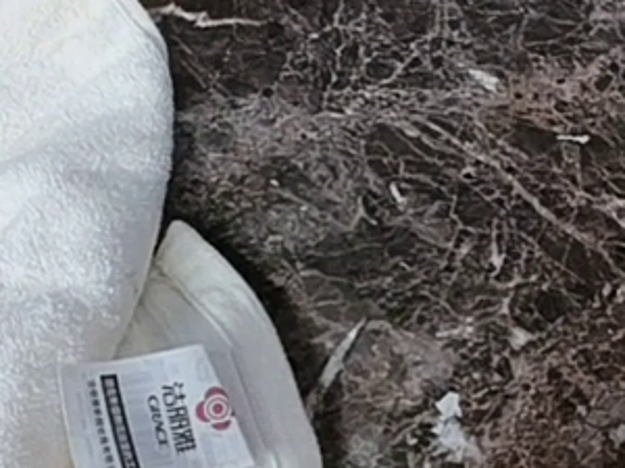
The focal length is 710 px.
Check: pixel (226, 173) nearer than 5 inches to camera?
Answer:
no
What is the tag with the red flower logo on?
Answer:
The white fabric
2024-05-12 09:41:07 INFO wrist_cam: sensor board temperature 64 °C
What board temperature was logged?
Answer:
64 °C
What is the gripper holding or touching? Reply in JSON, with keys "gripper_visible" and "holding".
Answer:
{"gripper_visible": false, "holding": null}
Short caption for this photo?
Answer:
Labelled white towel on dark marble
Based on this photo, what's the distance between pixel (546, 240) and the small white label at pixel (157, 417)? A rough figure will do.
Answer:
~4 inches
